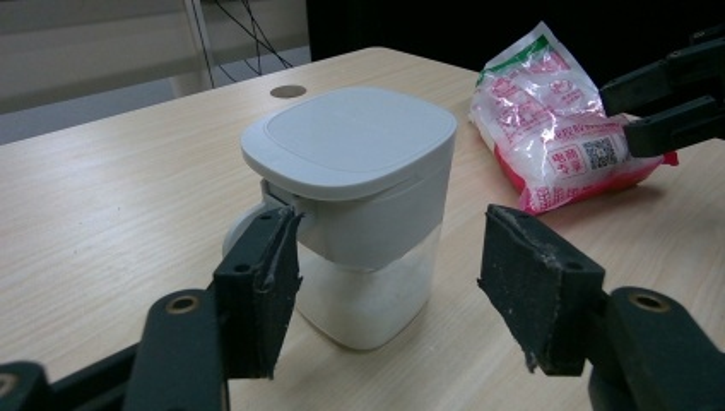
The distance from the container located at (359, 197) to the spot at (385, 345) is 10.8cm.
The camera sees the container located at (359, 197) at a depth of 13.1cm.
The straight-line distance between the spot at (351, 221) and the spot at (190, 141) is 31.2cm.
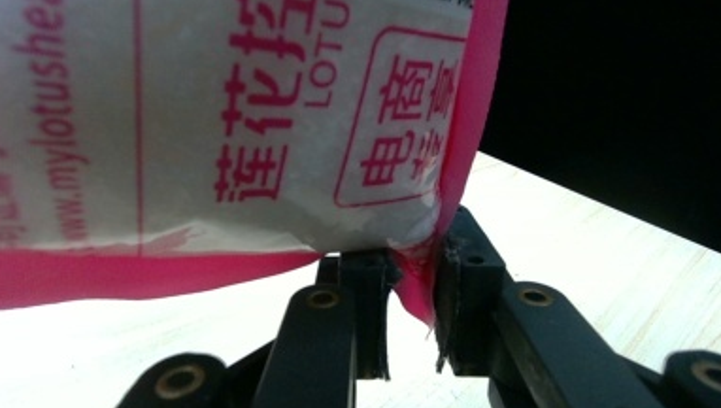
The distance from the spot at (36, 376) to the packet located at (225, 119) is 15.9cm.
The camera sees the packet located at (225, 119) at a depth of 5.5cm.
The straight-line distance between the spot at (2, 348) and the spot at (553, 242) is 33.7cm.
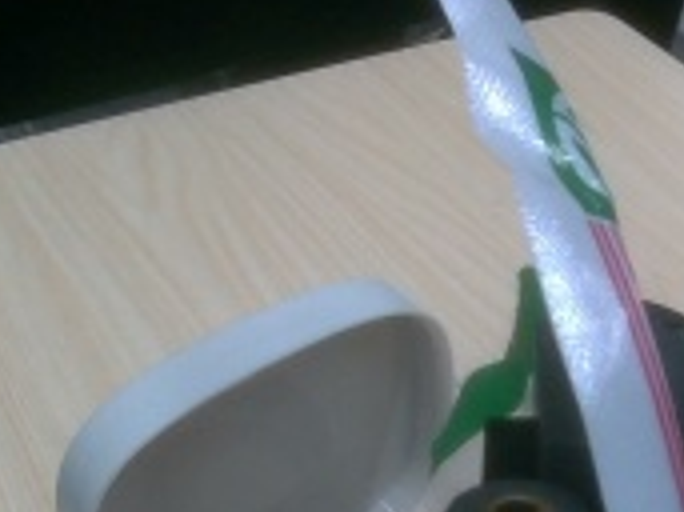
The distance from the lid located at (262, 474) to the spot at (158, 190) is 32.1cm.
The camera sees the lid located at (262, 474) at a depth of 16.0cm.
The straight-line distance between the spot at (226, 102) and the spot at (106, 374) is 20.2cm.
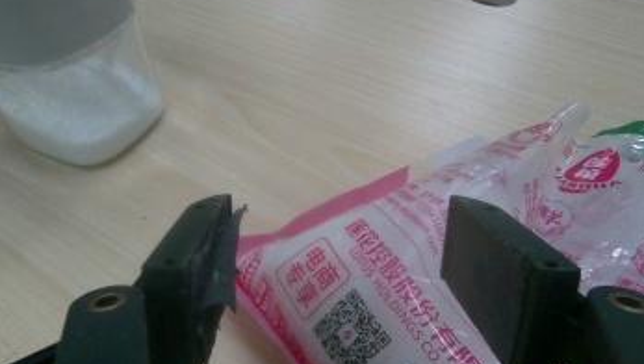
The distance from the bag located at (412, 286) to the spot at (186, 288) is 8.2cm.
The camera sees the bag located at (412, 286) at a depth of 12.8cm.
The straight-line distance between the spot at (533, 242) and the spot at (448, 34) is 30.2cm.
